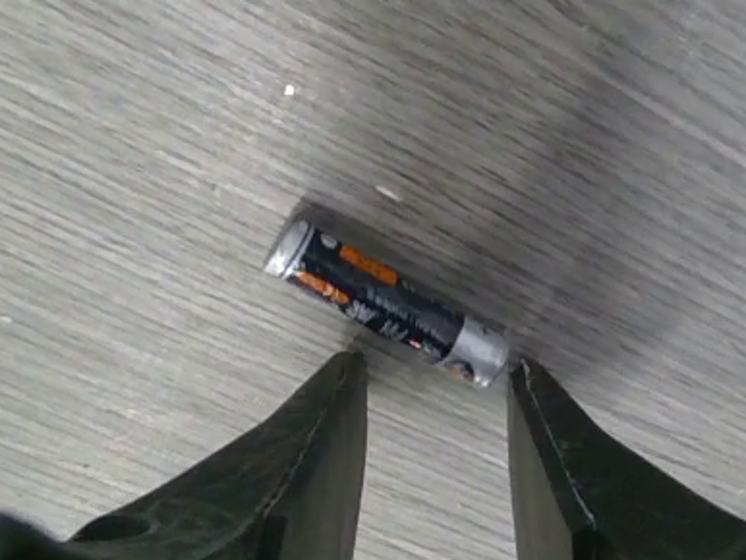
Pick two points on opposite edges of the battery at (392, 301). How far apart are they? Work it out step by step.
Physical size ≈ 1.0 cm
Endpoints: (375, 333), (405, 279)
Apparent size = √((405 − 375)² + (333 − 279)²) = 62 px
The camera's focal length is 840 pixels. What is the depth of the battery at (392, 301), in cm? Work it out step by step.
Depth = focal length × physical size ÷ apparent size = 840 × 1.0 ÷ 62 = 13.5 cm
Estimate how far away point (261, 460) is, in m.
0.092
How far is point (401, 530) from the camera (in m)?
0.174
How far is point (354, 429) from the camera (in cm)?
12.4
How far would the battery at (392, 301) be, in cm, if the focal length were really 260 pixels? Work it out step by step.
Depth = focal length × physical size ÷ apparent size = 260 × 1.0 ÷ 62 = 4.2 cm
